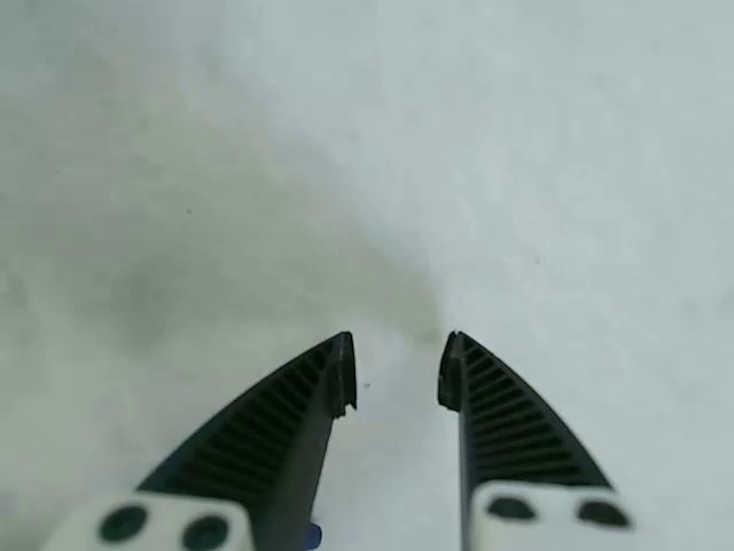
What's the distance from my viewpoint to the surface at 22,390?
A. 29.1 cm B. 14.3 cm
B.
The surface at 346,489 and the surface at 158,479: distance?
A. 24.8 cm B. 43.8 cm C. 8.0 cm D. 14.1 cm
C.
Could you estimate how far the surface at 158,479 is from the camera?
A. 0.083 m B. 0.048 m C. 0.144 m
A.
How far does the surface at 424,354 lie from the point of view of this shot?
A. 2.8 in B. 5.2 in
B.
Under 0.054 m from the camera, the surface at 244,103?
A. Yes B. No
B.
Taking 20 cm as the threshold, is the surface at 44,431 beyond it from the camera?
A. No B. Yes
A.
